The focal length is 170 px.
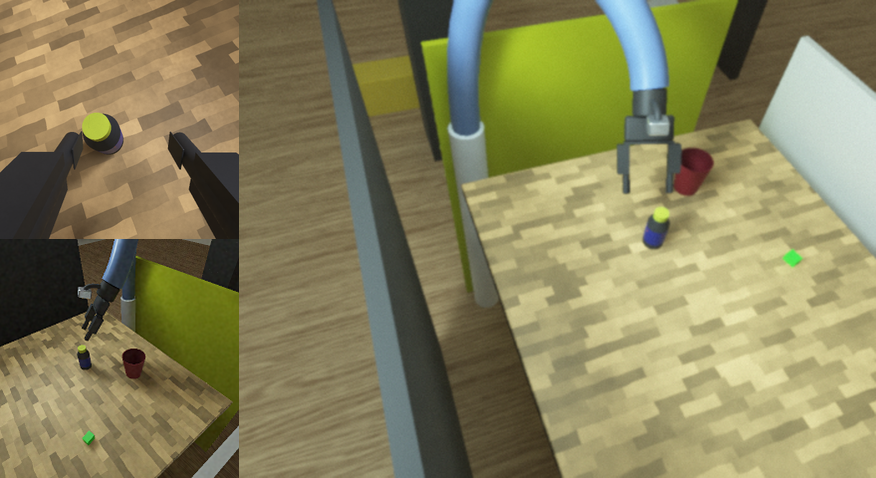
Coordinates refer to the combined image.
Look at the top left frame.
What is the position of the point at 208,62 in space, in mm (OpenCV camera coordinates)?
(157, -100, 293)

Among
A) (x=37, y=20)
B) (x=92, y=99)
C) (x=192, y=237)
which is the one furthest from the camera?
(x=37, y=20)

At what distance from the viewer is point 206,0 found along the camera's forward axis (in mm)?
332

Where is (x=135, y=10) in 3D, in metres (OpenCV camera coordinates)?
(0.034, -0.224, 0.341)

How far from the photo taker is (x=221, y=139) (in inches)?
10.06

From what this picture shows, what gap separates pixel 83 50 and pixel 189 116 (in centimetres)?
23.2

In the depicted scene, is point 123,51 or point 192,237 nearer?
point 192,237

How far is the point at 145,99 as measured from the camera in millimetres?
285

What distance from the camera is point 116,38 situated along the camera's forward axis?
0.326 metres

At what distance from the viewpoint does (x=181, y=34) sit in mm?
315

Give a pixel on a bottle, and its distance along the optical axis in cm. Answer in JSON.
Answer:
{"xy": [102, 133], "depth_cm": 17.6}

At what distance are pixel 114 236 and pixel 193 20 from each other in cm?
39.4

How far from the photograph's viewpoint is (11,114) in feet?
0.987

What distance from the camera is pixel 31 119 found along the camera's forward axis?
0.295 meters

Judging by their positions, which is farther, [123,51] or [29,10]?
[29,10]

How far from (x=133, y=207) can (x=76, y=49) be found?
0.299 m

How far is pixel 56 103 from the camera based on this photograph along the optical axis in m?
0.299

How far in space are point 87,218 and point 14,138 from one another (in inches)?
7.10
